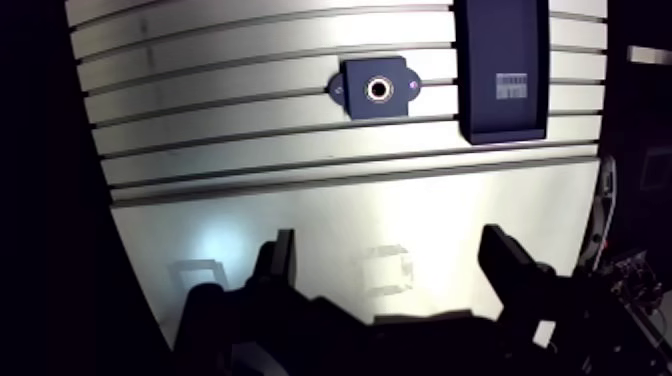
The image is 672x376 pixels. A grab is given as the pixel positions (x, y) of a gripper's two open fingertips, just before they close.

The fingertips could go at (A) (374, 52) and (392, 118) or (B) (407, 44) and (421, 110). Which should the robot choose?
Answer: A

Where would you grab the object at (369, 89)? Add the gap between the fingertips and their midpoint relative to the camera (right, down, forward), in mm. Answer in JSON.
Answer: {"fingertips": [[361, 53], [374, 119]], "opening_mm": 89, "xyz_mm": [60, -133, 472]}

